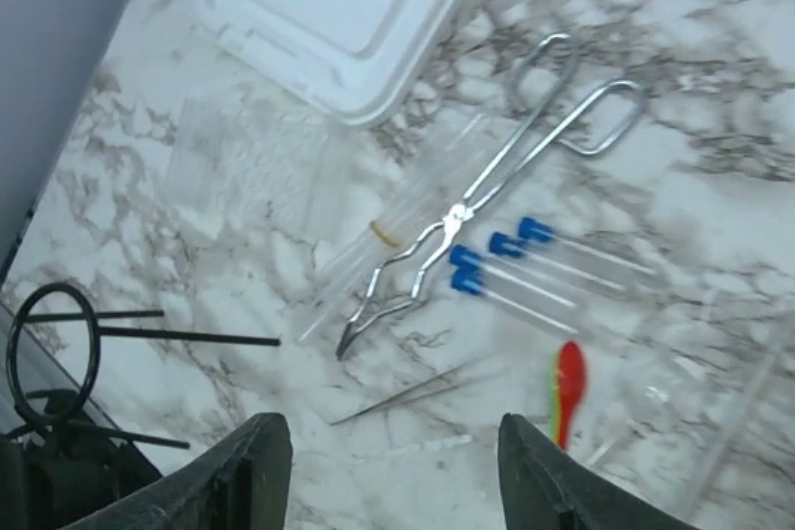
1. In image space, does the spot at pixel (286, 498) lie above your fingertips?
no
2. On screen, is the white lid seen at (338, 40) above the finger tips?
yes
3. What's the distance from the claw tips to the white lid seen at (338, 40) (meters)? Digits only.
0.358
